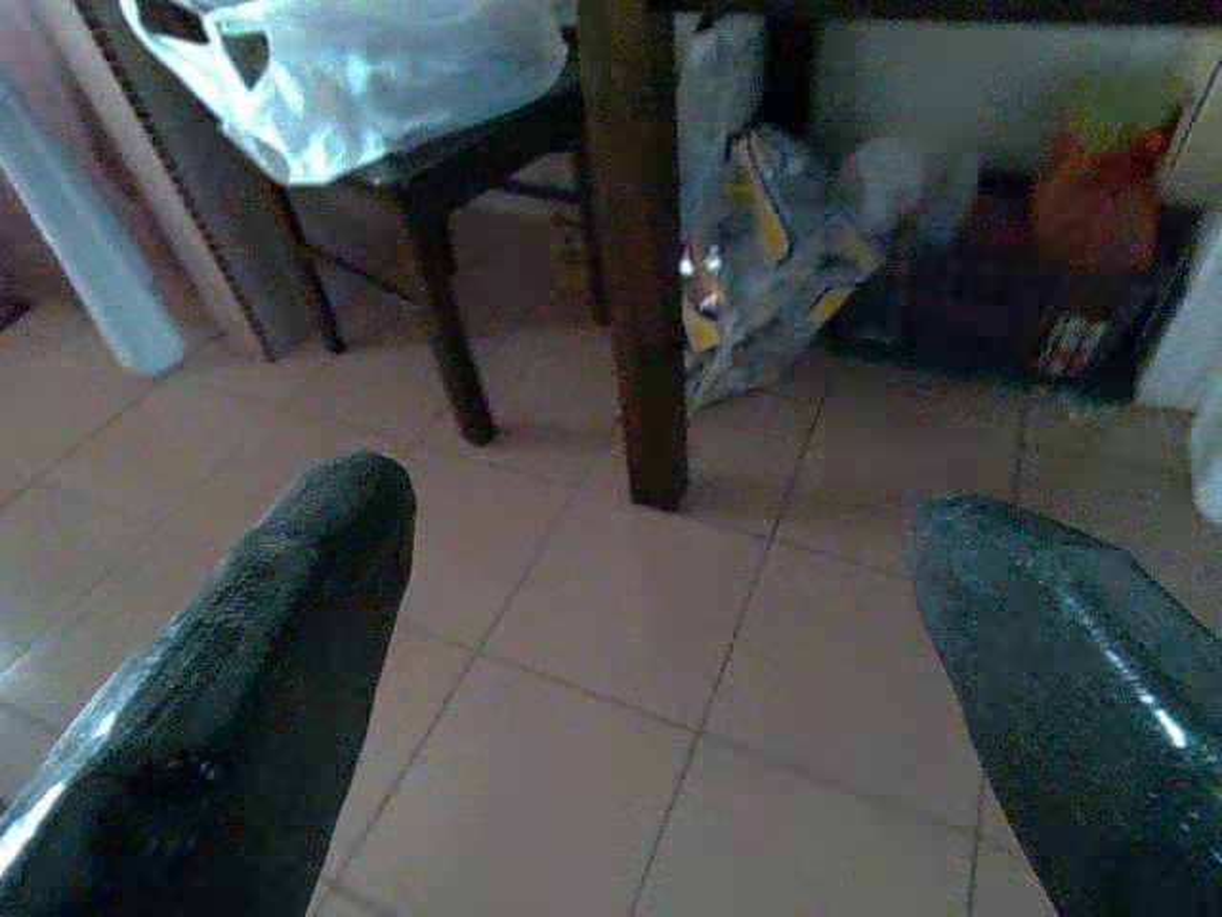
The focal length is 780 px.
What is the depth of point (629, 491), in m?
1.065
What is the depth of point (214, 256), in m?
1.198
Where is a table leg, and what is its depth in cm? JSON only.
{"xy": [625, 33], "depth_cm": 61.8}
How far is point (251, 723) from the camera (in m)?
0.061
